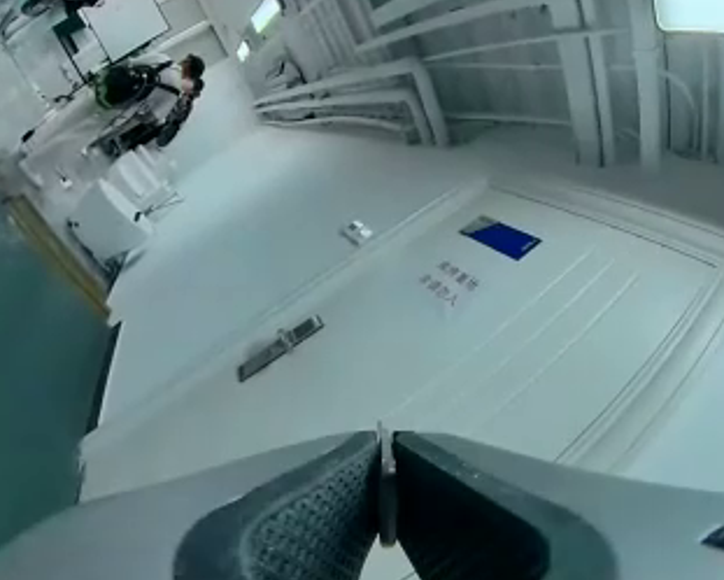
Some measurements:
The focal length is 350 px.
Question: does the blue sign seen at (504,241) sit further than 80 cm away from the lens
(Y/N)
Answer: Y

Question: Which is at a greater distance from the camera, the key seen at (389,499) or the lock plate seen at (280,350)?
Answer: the lock plate

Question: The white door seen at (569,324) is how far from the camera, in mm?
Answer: 769 mm

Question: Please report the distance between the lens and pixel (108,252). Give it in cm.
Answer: 277.0 cm

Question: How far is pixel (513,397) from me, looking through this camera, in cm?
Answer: 71.4 cm

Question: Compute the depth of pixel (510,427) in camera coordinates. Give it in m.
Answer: 0.668 m

